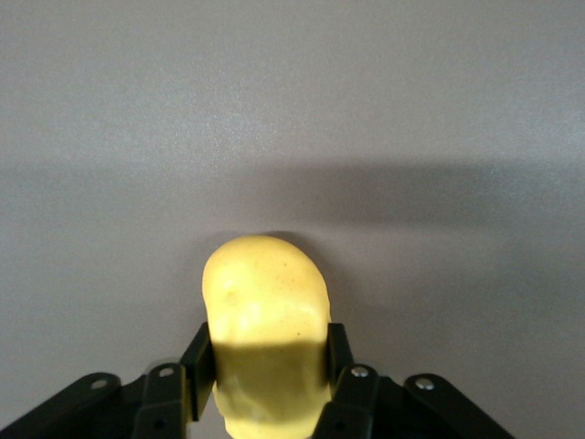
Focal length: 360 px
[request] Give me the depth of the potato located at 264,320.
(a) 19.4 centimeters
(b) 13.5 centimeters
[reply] b
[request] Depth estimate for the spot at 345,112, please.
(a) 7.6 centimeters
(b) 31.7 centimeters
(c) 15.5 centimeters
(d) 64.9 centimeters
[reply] c
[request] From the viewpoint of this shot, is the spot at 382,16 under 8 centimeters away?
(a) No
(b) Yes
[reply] a
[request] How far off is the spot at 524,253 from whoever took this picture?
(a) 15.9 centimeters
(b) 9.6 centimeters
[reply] a
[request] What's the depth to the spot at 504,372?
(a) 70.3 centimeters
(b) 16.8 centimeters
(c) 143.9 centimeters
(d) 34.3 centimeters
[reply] b
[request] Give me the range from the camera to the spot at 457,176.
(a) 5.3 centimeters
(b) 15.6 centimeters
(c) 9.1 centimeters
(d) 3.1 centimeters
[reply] b
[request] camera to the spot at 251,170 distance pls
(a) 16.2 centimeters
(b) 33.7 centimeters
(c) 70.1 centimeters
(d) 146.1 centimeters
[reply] a
